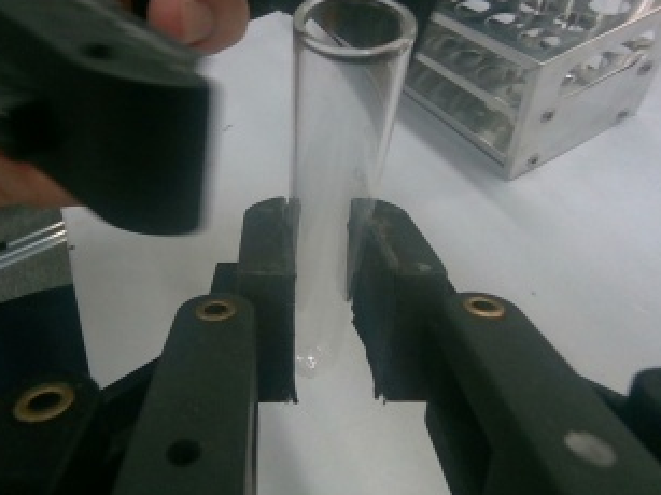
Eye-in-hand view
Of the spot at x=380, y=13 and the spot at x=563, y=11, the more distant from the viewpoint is the spot at x=563, y=11.
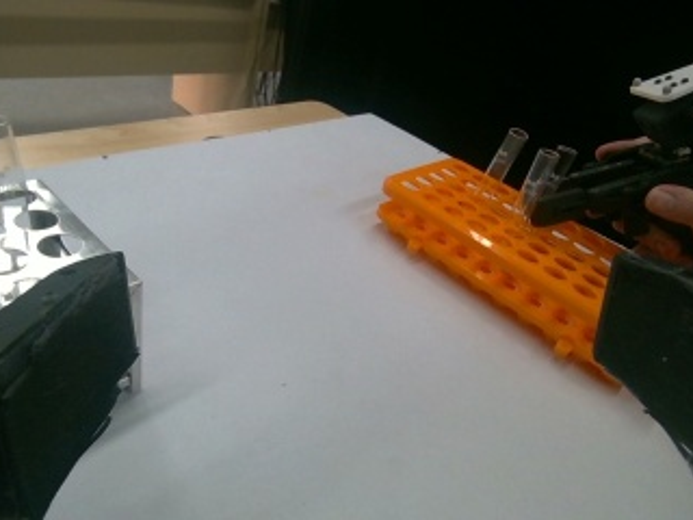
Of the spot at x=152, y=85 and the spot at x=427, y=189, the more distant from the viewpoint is the spot at x=152, y=85.
